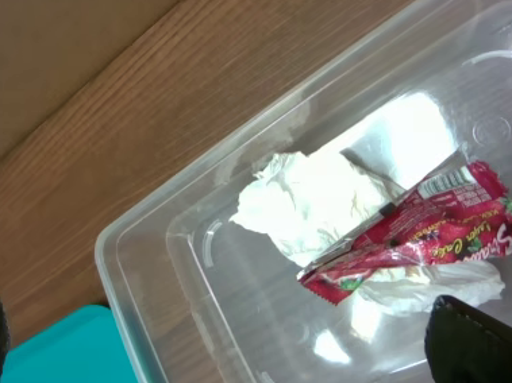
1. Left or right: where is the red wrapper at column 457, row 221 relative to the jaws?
right
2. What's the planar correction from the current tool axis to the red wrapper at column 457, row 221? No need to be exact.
right: 14 cm and down: 7 cm
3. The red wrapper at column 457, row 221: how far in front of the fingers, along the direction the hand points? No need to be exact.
roughly 14 cm
